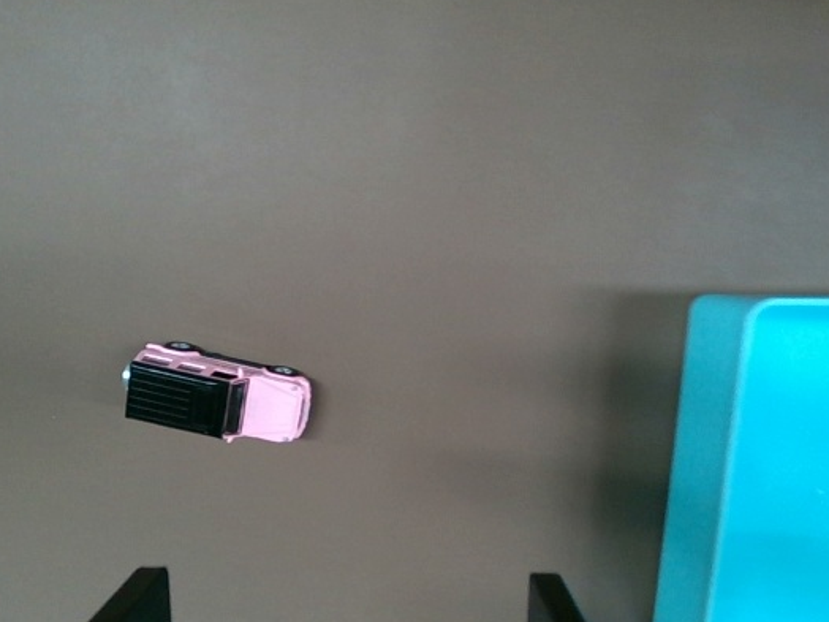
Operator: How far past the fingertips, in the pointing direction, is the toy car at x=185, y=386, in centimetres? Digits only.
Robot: 24
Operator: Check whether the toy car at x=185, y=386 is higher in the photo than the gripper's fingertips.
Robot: yes
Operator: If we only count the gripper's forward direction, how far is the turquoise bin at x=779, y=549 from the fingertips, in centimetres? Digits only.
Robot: 29
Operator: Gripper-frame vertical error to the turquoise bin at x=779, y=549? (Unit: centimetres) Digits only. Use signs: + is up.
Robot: -12
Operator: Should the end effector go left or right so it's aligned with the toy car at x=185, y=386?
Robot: left
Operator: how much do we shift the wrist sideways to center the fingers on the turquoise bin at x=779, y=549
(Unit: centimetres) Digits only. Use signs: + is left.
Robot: -31
